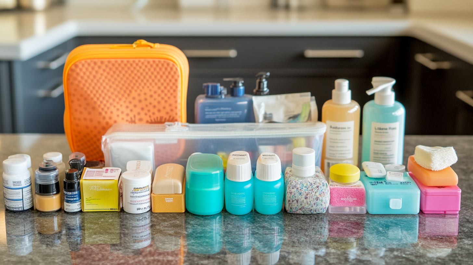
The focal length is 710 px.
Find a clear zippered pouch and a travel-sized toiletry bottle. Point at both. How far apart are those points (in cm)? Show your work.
Clear zippered pouch: at (207, 140), depth ~ 87.2 cm
Travel-sized toiletry bottle: at (340, 128), depth ~ 88.2 cm
Offset across the image ~ 16.6 cm
Depth offset = 88.2 - 87.2 = 1.0 cm
Total distance = sqrt(offset across the image**2 + depth offset**2) = sqrt(16.6**2 + 1.0**2) = 16.6 cm
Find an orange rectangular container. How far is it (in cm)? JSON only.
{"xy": [121, 90], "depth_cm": 91.6}
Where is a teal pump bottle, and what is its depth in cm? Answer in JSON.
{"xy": [383, 125], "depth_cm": 88.0}
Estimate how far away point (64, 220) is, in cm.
80.3
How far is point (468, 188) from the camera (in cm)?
88.1
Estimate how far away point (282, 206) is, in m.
0.831
